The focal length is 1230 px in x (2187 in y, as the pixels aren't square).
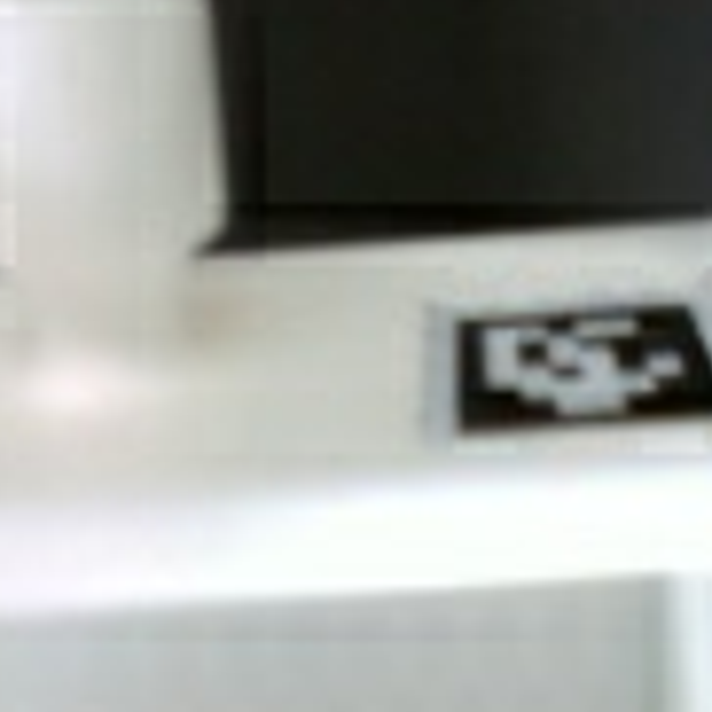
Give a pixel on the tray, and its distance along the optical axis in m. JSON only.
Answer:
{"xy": [207, 504], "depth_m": 0.083}

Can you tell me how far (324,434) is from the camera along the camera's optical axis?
0.089 meters

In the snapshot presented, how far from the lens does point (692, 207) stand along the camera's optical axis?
164mm

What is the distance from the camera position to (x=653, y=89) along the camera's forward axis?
0.532 feet

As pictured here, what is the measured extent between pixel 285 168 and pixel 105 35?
0.079 m

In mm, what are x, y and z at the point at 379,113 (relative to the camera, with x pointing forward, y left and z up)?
(166, -3, 18)

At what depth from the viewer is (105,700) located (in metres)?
0.129

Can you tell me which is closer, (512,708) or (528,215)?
(512,708)

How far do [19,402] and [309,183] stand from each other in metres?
0.074

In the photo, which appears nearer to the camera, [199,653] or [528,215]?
[199,653]

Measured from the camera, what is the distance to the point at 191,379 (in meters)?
0.098

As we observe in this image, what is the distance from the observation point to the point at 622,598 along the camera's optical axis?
121 millimetres

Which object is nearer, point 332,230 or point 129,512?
point 129,512

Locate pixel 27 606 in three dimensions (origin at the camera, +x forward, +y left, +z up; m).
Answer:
(0.084, 0.022, -0.009)

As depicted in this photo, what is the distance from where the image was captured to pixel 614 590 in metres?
0.121

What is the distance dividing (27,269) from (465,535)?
3.5 centimetres

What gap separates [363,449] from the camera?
0.283 ft
